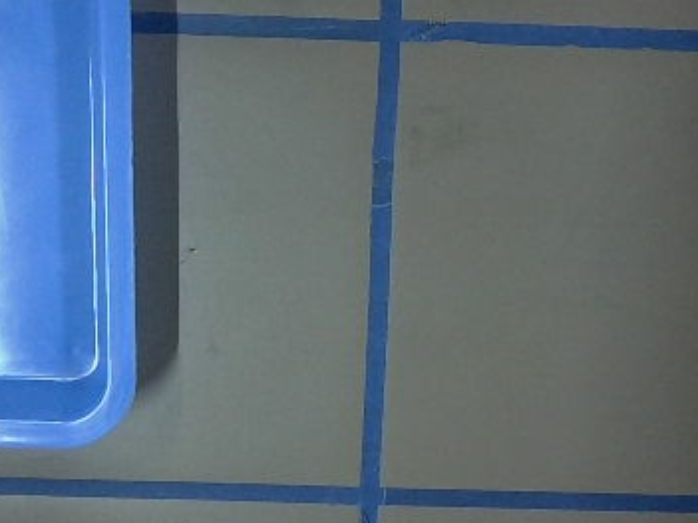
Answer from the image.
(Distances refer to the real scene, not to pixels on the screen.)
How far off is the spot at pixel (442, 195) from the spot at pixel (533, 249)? About 0.054 metres.
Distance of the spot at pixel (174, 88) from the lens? It's roughly 0.440 metres from the lens.
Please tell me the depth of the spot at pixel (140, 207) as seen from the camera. Somewhere near 0.455 metres.
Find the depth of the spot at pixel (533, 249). Depth: 0.457 metres.
